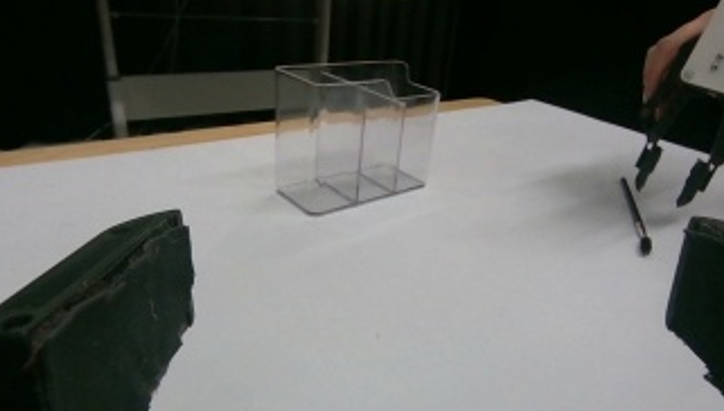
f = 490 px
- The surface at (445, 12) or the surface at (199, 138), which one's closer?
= surface at (199, 138)
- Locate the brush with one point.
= (634, 215)
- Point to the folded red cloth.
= Not visible
